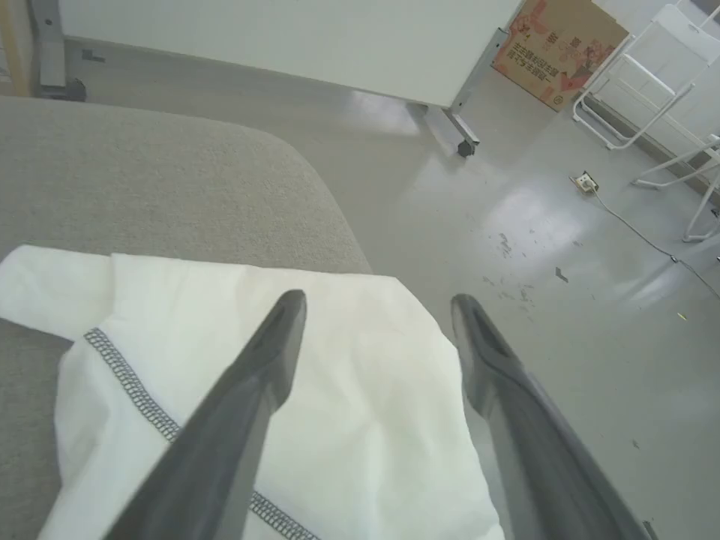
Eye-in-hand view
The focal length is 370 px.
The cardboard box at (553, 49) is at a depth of 2.183 meters.
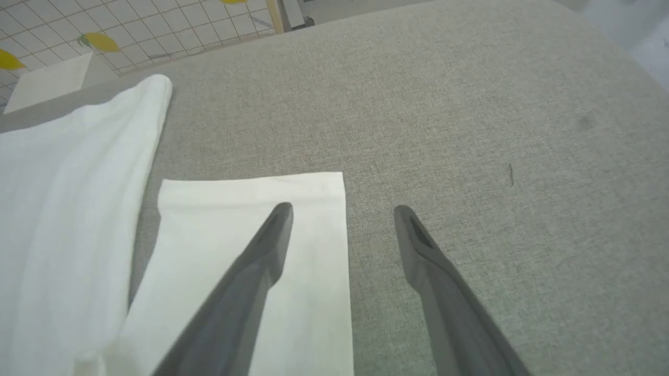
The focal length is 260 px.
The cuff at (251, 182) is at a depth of 0.160 meters.
